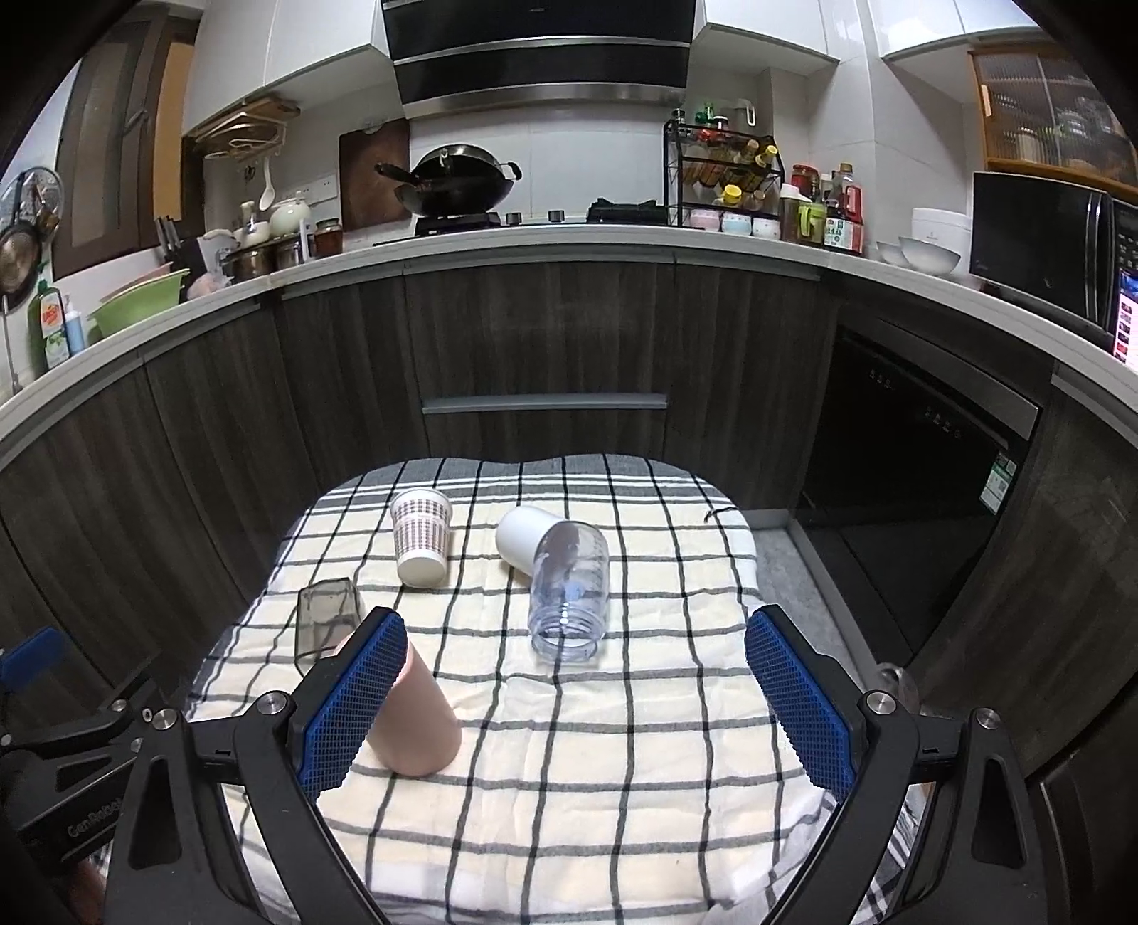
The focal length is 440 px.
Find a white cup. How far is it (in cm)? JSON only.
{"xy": [523, 528], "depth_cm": 43.0}
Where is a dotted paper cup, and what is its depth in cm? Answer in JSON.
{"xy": [420, 511], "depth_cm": 45.1}
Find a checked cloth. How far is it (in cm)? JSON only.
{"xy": [638, 782], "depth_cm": 26.5}
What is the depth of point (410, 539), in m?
0.424
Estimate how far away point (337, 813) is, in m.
0.223
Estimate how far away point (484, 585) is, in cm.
44.5
